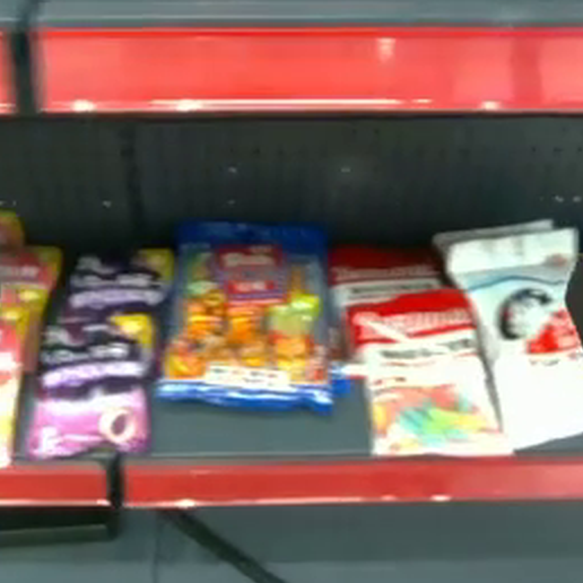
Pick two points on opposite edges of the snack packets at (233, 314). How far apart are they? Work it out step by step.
Actual size ≈ 15.2 cm
Opposite edges: (172, 311), (326, 320)
Size in the image = √((326 − 172)² + (320 − 311)²) = 154 px
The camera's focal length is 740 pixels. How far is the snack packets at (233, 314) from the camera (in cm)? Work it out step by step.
Depth = focal length × actual size / size in the image = 740 × 15.2 / 154 = 73.0 cm
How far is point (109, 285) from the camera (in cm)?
78.0
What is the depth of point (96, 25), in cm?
36.2
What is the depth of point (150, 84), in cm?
37.1
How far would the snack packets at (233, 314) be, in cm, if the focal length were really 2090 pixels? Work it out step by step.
Depth = focal length × actual size / size in the image = 2090 × 15.2 / 154 = 206.3 cm
